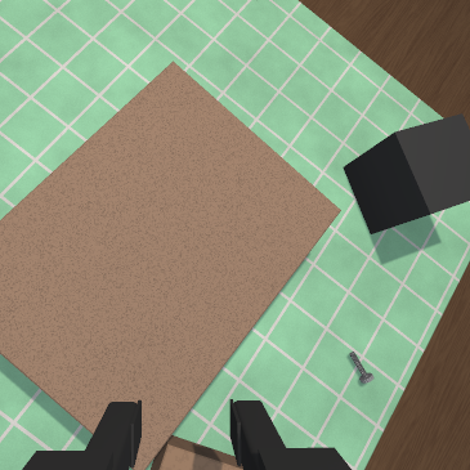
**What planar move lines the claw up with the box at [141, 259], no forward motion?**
1 inch left; 3 inches up

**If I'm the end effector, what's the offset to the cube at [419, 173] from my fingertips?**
6 inches right; 5 inches up; 3 inches forward

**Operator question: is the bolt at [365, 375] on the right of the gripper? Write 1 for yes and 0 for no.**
1

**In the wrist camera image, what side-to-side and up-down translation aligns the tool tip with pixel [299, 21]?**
4 inches right; 11 inches up

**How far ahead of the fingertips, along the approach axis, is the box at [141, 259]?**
2 inches

